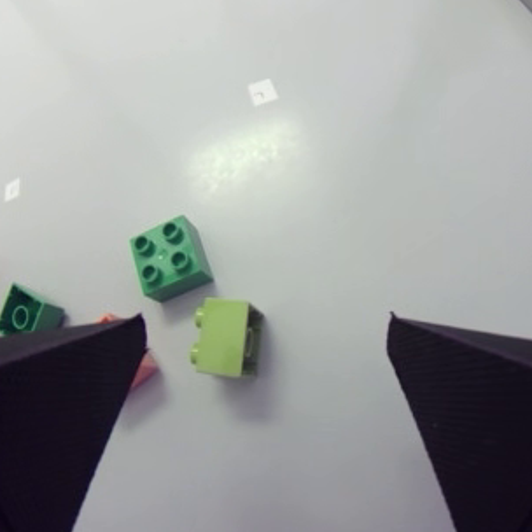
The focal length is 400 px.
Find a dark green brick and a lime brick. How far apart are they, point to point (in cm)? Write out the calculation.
Dark green brick: pixel (28, 310), depth ≈ 19.0 cm
Lime brick: pixel (226, 336), depth ≈ 15.4 cm
Offset across the image ≈ 11.6 cm
Depth offset = 19.0 − 15.4 = 3.6 cm
Total distance = √(offset across the image² + depth offset²) = √(11.6² + 3.6²) = 12.1 cm
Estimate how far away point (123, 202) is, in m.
0.226
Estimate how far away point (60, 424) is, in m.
0.064
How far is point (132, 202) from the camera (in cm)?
22.5
